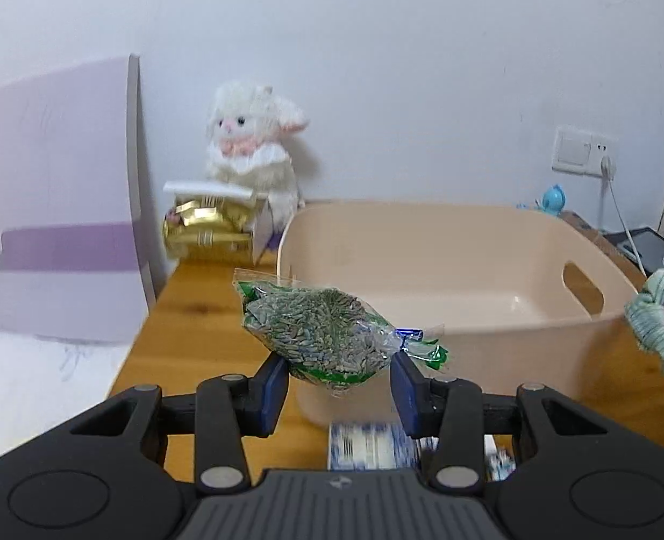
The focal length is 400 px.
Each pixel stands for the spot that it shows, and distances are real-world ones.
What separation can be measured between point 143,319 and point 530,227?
661mm

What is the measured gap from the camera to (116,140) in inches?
22.77

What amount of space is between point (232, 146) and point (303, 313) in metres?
0.481

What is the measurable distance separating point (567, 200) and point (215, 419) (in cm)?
85.7

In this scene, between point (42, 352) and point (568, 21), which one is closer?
point (568, 21)

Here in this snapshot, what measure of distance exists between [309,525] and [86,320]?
0.816 m

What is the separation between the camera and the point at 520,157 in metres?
0.691

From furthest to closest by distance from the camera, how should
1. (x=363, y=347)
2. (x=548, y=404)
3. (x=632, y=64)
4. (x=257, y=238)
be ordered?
(x=632, y=64) → (x=257, y=238) → (x=363, y=347) → (x=548, y=404)

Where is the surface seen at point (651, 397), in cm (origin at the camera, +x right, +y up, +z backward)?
(33.2, -13.5, -30.5)

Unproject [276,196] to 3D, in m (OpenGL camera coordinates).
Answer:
(-0.084, 0.110, -0.593)

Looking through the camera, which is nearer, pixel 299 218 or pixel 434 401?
pixel 434 401

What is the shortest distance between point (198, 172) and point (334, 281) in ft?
1.315

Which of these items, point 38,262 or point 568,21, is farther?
point 38,262

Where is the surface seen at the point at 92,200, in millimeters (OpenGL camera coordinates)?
(-421, 120, -609)

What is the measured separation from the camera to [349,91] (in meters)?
0.630

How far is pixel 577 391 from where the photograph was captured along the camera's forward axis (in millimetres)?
293

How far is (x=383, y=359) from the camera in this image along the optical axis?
14.1 centimetres

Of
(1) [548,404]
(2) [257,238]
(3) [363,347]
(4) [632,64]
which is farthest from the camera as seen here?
(4) [632,64]

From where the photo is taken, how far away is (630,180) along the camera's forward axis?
2.327ft

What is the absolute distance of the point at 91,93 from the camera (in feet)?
1.805

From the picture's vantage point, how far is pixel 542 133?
0.666m

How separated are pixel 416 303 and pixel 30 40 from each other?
0.841 m

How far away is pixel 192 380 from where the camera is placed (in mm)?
348
